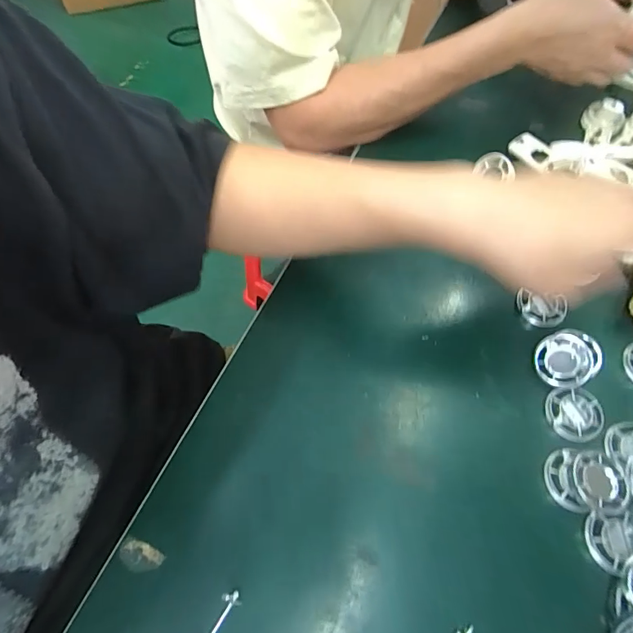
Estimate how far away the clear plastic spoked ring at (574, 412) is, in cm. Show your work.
Opposite edges: (544, 415), (604, 415)
Physical size: about 4.4 cm
Size in pixels = 604 - 544 = 60 px
Focal length: about 410 px
Depth = focal length * physical size / size in pixels = 410 * 4.4 / 60 = 30.1 cm
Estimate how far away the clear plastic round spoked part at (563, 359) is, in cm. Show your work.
Opposite edges: (533, 358), (603, 358)
Physical size: about 5.5 cm
Size in pixels = 603 - 533 = 70 px
Depth = focal length * physical size / size in pixels = 410 * 5.5 / 70 = 32.2 cm
